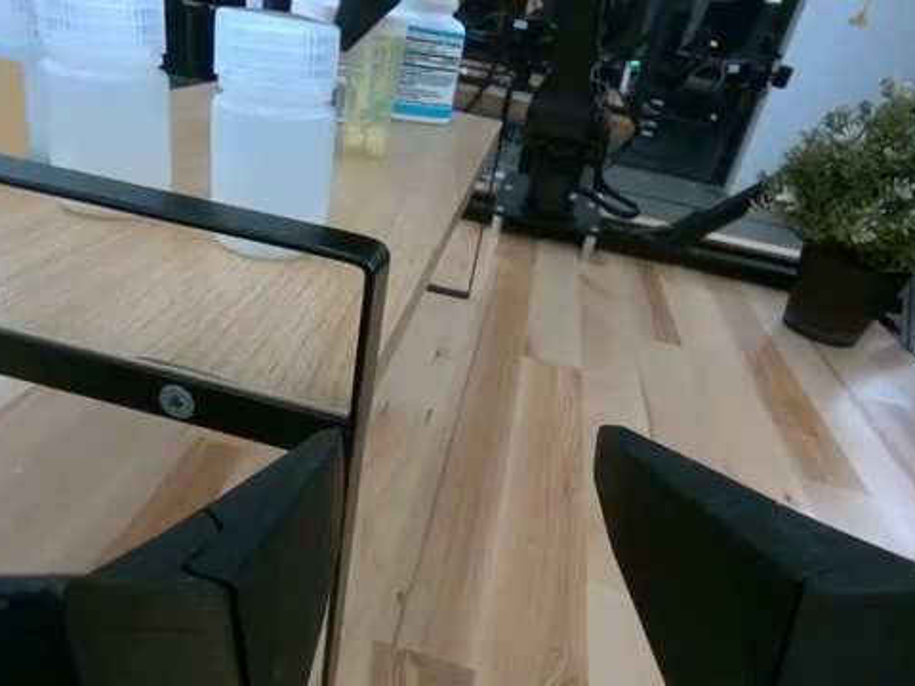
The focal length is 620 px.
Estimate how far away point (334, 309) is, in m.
0.155
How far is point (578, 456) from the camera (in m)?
0.363
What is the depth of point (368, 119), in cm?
29.7
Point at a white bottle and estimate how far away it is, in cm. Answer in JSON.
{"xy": [277, 48], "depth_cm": 14.7}
